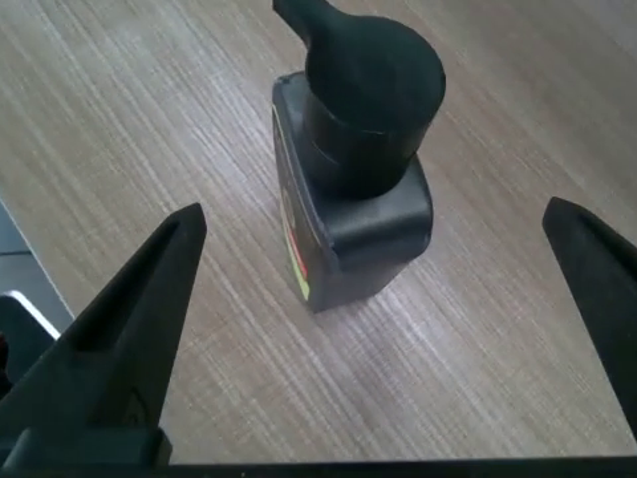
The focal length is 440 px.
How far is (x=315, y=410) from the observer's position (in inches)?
7.95

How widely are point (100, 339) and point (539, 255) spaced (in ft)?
0.737

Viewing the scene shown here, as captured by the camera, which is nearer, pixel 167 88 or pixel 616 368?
pixel 616 368

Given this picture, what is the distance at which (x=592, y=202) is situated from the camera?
24.9 centimetres

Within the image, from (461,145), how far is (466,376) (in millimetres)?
129

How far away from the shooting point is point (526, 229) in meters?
0.239

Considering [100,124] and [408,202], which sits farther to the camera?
[100,124]

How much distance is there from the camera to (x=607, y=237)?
0.306ft

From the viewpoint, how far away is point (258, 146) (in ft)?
0.782

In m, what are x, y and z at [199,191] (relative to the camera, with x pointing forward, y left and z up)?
(0.228, 0.061, 0.024)

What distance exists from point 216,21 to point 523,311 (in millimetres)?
240

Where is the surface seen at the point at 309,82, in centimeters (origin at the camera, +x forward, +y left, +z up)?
(9.2, 0.2, 3.3)

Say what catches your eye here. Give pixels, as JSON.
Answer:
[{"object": "green-and-red label", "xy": [296, 258]}]

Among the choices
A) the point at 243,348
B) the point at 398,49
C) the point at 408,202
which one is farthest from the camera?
the point at 243,348

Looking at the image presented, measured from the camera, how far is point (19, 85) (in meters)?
0.238

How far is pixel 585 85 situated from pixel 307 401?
0.261 metres

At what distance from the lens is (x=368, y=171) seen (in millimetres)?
106

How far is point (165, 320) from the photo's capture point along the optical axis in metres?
0.096
